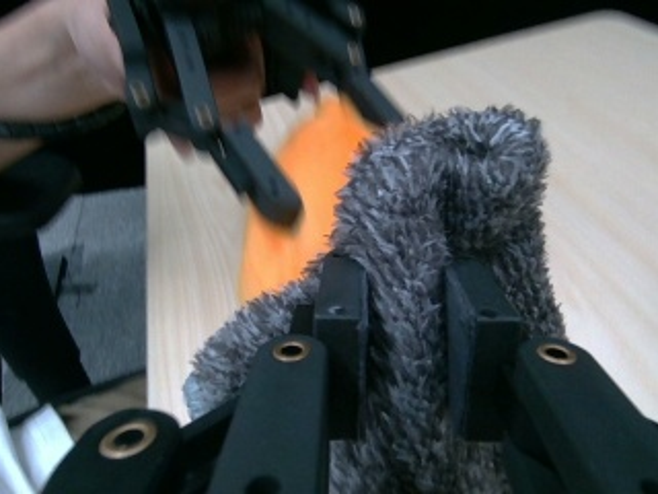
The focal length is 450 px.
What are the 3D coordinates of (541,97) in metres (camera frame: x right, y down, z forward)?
(0.215, -0.151, 0.438)

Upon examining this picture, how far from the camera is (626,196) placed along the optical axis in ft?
1.056

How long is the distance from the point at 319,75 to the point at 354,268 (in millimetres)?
139

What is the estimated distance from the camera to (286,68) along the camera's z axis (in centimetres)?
21.0

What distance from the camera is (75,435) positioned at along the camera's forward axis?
1.117 feet

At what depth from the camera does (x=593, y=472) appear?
0.144ft

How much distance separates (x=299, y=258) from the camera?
6.21 inches

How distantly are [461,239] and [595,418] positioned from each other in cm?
4.4

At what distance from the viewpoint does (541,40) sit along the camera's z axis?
0.534m

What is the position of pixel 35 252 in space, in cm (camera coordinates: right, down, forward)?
(-26.3, 0.5, 41.5)

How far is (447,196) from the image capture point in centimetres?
8.1

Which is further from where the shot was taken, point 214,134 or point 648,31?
point 648,31

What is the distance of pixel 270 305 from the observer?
3.68 inches

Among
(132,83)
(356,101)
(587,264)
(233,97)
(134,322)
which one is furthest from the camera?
(134,322)

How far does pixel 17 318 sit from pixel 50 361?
0.071 metres

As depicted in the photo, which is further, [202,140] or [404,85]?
[404,85]

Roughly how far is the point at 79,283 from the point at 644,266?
56.97 inches
